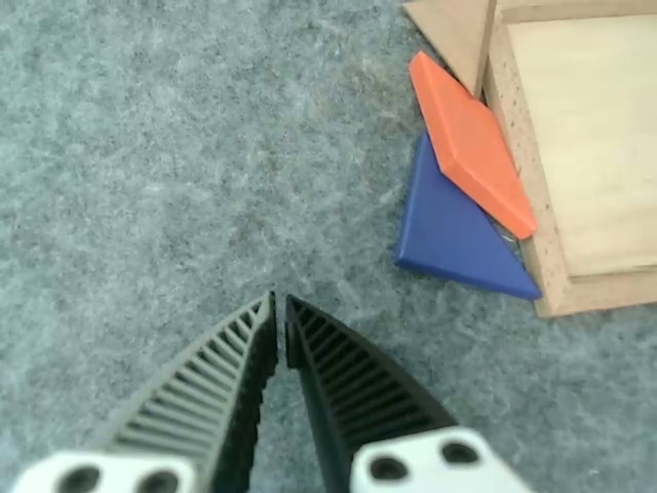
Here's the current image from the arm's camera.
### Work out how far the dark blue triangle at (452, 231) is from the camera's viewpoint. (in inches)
Looks like 5.6in.

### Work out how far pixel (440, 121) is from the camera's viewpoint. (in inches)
Looks like 5.7in.

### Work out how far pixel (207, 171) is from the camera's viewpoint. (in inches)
Looks like 5.7in.

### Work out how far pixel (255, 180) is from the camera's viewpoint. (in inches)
Looks like 5.7in.

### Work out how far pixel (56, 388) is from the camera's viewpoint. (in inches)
Looks like 5.2in.

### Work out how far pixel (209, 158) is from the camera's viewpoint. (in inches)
Looks like 5.8in.

